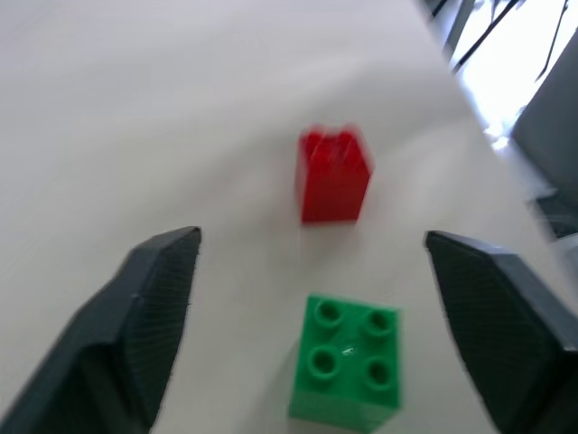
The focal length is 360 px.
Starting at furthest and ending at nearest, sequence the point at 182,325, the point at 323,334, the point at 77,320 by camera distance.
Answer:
the point at 323,334, the point at 182,325, the point at 77,320

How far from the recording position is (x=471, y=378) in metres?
0.078

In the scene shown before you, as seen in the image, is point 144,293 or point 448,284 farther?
point 448,284

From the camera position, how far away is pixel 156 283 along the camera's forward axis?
0.070 meters

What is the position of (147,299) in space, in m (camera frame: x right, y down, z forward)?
(-0.026, 0.015, 0.066)

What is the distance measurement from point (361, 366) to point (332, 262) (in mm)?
70

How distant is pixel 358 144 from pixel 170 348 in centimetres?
14.5

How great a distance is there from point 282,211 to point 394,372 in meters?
0.114

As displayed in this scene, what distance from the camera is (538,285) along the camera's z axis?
68 millimetres

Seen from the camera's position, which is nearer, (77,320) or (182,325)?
(77,320)

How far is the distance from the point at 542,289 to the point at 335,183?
0.120 m

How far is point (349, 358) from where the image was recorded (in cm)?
11.6

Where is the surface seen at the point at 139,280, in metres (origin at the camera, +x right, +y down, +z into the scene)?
(-0.029, 0.012, 0.068)

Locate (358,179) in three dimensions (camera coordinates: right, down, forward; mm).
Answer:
(34, -20, 178)

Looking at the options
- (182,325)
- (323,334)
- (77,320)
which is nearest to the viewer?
(77,320)

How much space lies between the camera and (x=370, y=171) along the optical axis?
176mm

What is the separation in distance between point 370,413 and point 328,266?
75 mm

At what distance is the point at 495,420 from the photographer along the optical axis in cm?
7.1

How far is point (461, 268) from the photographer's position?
8.5cm

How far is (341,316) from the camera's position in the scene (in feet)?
0.404

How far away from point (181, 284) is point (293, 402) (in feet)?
0.222

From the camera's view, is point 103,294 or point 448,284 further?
point 448,284

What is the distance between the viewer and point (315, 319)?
12.2 cm
